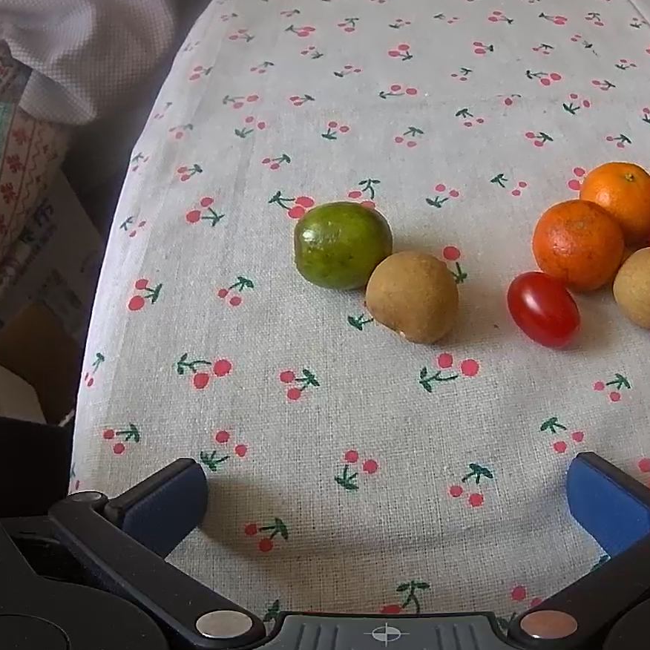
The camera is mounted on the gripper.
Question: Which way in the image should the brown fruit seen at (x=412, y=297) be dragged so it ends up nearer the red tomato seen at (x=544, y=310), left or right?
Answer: Right

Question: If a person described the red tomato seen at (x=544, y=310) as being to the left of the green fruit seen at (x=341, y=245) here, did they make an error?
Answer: Yes

